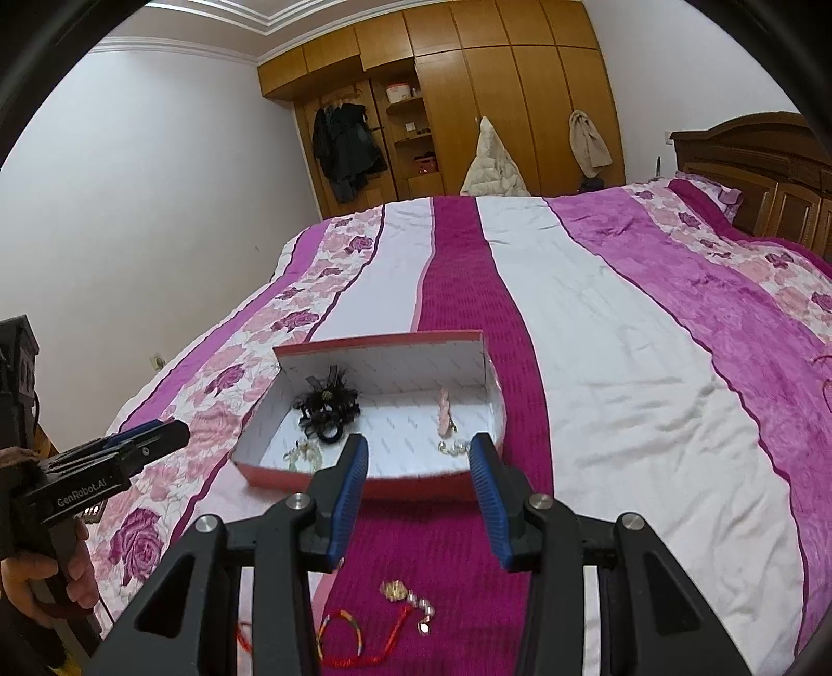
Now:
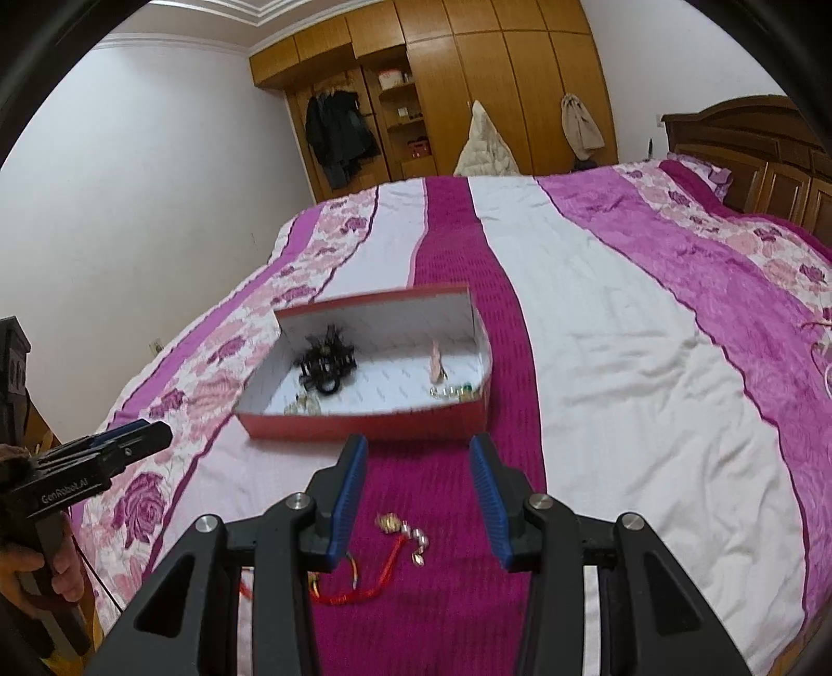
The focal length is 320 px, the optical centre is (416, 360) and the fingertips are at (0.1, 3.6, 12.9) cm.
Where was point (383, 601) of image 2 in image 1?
[388, 667]
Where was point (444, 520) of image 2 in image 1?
[451, 590]
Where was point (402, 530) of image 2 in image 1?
[407, 599]
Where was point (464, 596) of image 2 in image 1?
[470, 664]
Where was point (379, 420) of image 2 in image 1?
[384, 483]
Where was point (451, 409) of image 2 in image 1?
[462, 476]
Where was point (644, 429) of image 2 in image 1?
[658, 491]
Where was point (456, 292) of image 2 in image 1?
[468, 339]
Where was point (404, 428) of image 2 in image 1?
[411, 489]
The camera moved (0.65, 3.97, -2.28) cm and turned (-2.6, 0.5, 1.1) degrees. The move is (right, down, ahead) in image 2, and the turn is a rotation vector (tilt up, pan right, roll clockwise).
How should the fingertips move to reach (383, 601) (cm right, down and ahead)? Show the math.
Same point in image 1: (388, 667)
Lens distortion: too large to triangulate
Depth by eye ≈ 17.8 cm
Right of the camera ≈ -2.3 cm
Down from the camera ≈ 17.1 cm
From the fingertips = (right, down, depth) − fingertips = (-2.3, 17.1, 17.8) − (0.1, 3.6, 12.9) = (-2.4, 13.5, 4.9) cm
Would the fingertips close on that exact spot? no
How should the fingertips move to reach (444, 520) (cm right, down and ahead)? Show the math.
Same point in image 1: (451, 590)
Lens distortion: too large to triangulate
Depth by eye ≈ 22.5 cm
Right of the camera ≈ 2.2 cm
Down from the camera ≈ 12.4 cm
From the fingertips = (right, down, depth) − fingertips = (2.2, 12.4, 22.5) − (0.1, 3.6, 12.9) = (2.1, 8.8, 9.6) cm
Would the fingertips close on that exact spot? no
